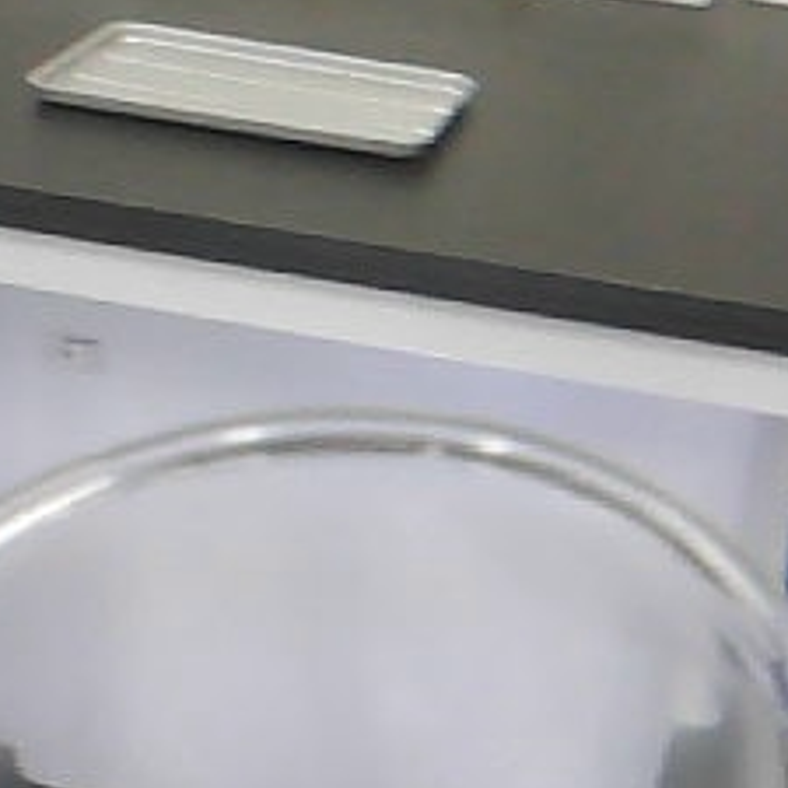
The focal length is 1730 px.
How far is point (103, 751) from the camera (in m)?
0.12
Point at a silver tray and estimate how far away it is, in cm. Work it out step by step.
Pixel: (145, 71)
Endpoints: (57, 56), (448, 118)
Size in the image = sqrt((448 - 57)^2 + (118 - 56)^2) = 396 px
Real size: about 24.3 cm
Distance from the camera = focal length * real size / size in the image = 1730 * 24.3 / 396 = 106.2 cm
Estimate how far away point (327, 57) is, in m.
1.08
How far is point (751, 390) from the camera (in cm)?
83.1
